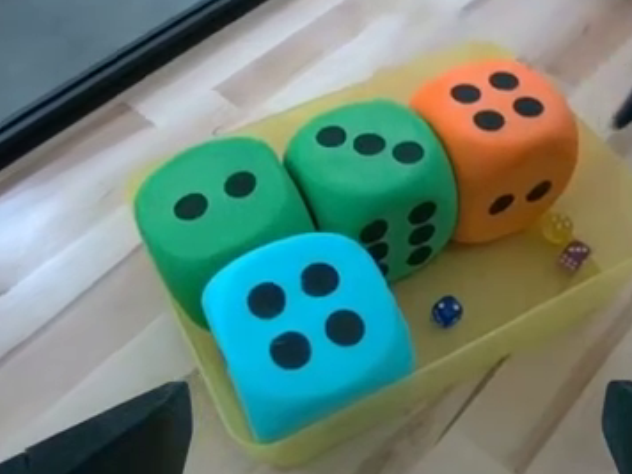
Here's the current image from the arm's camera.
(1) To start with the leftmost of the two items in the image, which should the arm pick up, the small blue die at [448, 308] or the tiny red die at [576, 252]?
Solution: the small blue die
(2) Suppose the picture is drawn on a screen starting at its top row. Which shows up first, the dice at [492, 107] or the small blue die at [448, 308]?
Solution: the dice
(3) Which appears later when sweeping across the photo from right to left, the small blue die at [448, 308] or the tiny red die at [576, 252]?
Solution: the small blue die
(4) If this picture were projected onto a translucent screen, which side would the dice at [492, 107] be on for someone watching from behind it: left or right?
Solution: left
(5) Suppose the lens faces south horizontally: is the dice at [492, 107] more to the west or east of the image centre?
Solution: west
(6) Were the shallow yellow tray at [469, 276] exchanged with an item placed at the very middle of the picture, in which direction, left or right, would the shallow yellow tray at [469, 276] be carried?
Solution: left
